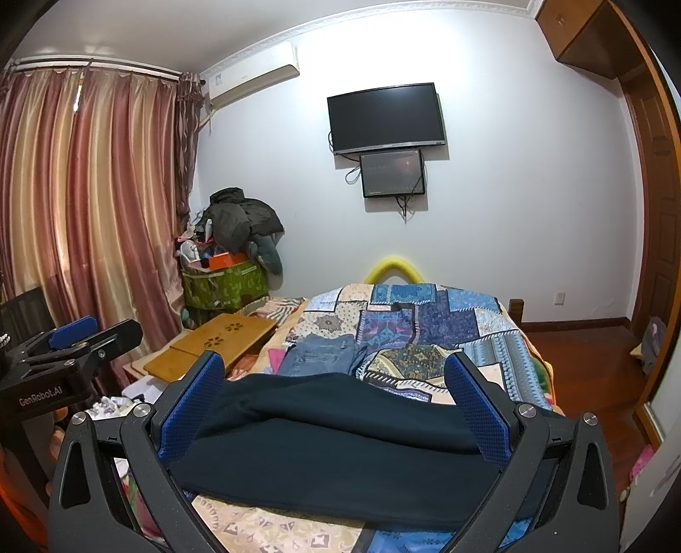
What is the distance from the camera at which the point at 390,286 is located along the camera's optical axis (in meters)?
1.051

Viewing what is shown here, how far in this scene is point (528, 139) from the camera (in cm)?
114.2

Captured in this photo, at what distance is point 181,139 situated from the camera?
5.602 feet

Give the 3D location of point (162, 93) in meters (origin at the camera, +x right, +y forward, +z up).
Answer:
(-1.460, 1.462, 1.617)

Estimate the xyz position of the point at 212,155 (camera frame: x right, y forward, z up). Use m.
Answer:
(-1.055, 1.952, 1.107)

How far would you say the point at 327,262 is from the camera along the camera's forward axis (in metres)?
1.888

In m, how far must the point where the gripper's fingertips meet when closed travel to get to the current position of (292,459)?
0.268

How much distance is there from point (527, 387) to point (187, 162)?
2.522 metres

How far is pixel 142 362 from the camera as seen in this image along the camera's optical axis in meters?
1.013

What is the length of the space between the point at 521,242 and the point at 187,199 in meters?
2.579

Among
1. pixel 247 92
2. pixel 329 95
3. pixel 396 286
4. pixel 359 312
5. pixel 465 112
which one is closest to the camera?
pixel 359 312

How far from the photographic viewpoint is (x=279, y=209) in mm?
1891

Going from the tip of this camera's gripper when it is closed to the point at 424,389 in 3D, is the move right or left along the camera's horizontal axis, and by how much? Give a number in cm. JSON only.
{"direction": "right", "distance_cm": 19.4}

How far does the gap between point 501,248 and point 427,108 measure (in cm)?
99.3

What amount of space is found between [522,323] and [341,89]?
208.1cm

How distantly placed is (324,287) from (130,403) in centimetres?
151.4

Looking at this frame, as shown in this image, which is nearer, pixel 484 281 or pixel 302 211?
pixel 484 281

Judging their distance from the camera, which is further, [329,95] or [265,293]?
[265,293]

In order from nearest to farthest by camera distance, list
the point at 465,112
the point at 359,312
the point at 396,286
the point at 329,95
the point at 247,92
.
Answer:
the point at 359,312 < the point at 396,286 < the point at 465,112 < the point at 329,95 < the point at 247,92

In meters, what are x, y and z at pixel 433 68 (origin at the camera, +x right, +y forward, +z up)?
(0.658, 1.199, 1.396)

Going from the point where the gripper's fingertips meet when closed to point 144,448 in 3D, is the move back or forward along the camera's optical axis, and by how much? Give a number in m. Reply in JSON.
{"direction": "back", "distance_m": 0.082}

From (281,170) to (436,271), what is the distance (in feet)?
4.275

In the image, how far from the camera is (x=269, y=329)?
1012 mm

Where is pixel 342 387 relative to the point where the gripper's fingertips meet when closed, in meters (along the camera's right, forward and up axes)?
(0.017, 0.341, -0.163)

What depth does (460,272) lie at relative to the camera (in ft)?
5.213

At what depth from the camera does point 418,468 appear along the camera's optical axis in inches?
10.69

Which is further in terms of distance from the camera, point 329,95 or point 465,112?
point 329,95
